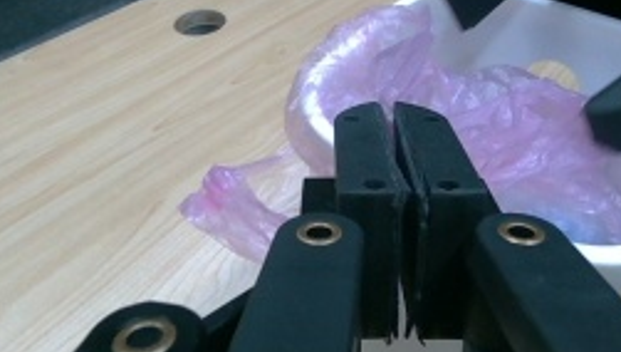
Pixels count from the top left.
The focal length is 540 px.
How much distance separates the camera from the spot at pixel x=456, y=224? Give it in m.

about 0.081 meters

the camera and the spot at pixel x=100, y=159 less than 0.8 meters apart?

yes

